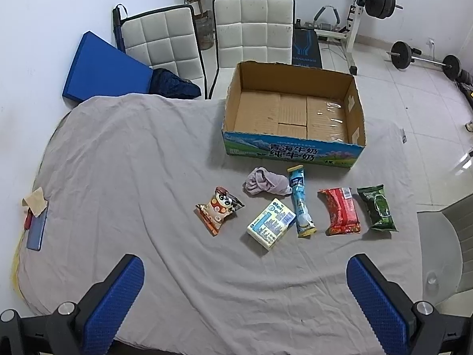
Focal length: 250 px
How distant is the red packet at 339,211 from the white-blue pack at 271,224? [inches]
5.9 in

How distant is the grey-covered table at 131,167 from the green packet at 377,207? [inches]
23.4 in

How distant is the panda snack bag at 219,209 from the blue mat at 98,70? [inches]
29.2 in

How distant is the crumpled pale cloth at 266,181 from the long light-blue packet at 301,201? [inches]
3.4 in

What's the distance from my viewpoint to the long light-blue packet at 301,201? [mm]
519 mm

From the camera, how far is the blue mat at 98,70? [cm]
74.4 cm

